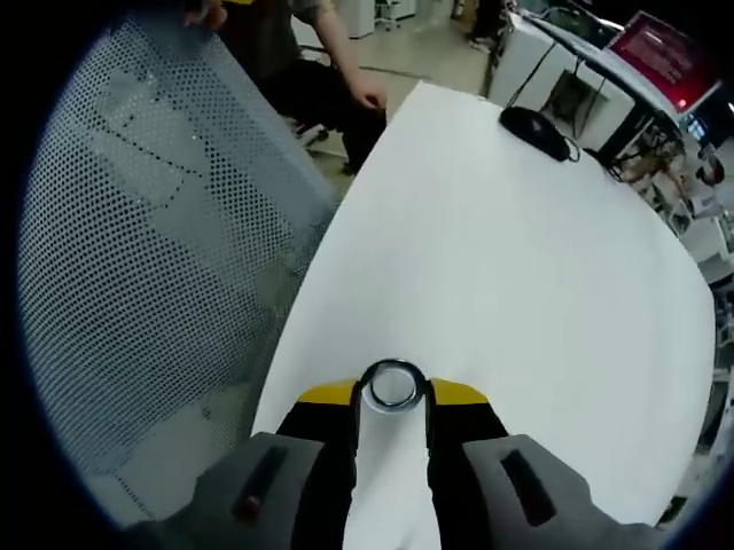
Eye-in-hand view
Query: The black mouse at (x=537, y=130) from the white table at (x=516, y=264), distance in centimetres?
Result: 21.5
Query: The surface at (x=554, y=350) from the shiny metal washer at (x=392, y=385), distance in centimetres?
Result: 15.1
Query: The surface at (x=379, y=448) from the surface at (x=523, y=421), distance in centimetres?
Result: 12.5
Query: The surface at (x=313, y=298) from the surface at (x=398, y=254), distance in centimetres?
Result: 7.7
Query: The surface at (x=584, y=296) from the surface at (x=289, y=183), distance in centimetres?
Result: 30.4
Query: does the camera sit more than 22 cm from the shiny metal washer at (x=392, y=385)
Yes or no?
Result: No
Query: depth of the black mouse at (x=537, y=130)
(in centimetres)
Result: 24.2
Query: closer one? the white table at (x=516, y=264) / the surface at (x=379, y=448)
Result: surface at (x=379, y=448)
